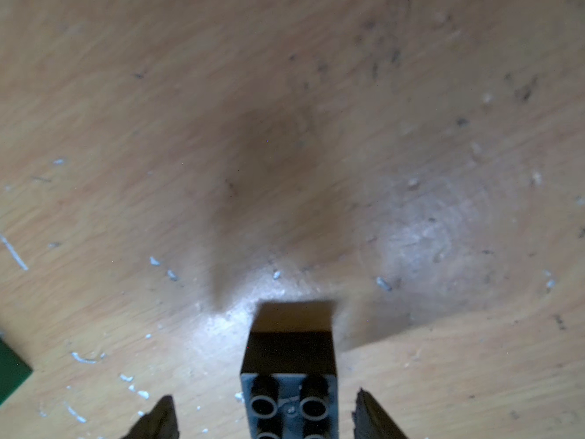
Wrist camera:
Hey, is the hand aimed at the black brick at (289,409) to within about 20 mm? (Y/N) Y
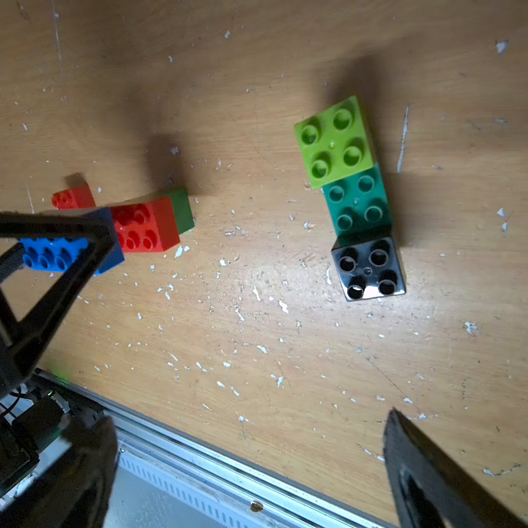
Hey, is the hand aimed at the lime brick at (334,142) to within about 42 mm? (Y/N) N
